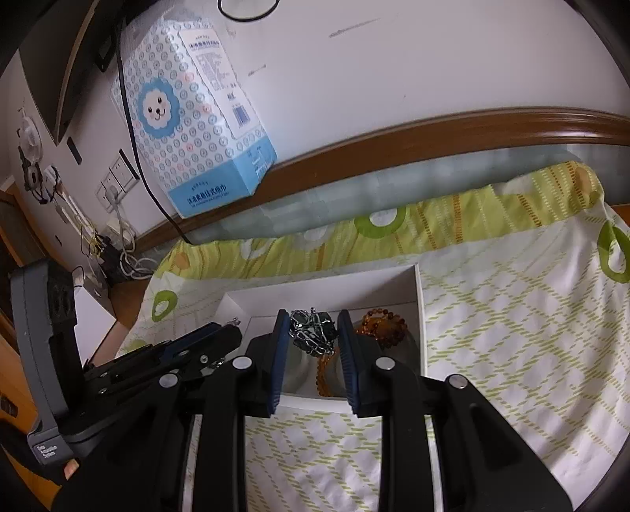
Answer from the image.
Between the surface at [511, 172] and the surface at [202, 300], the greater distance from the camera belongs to the surface at [202, 300].
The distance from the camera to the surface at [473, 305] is 15.9cm.
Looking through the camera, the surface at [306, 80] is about 22.4cm away.
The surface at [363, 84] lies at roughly 21.3cm from the camera.
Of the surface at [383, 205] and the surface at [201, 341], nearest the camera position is the surface at [201, 341].
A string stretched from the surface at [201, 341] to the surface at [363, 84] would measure 28.9cm.
